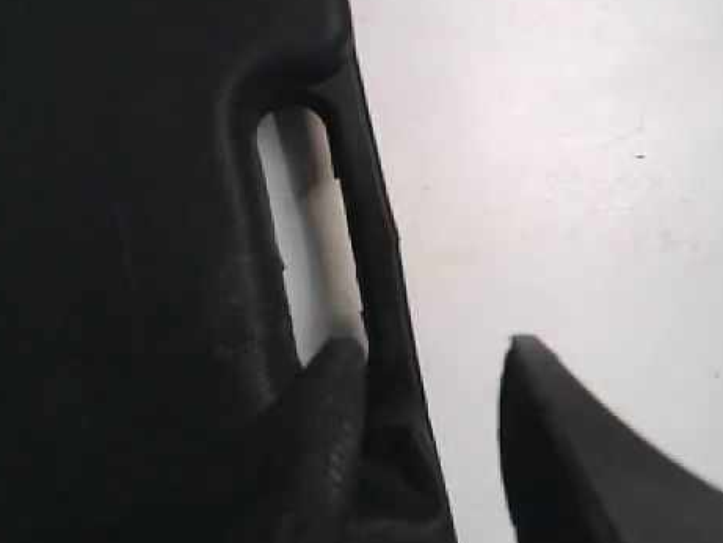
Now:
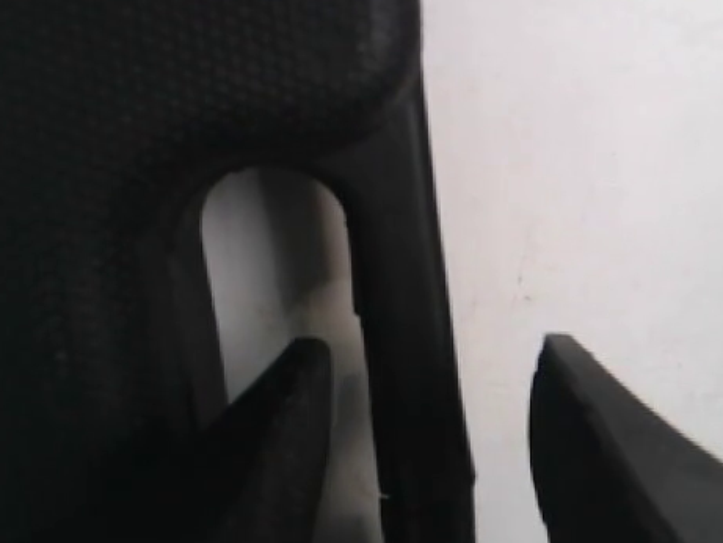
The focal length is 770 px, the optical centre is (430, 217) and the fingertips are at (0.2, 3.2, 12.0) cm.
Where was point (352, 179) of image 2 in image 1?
[332, 100]
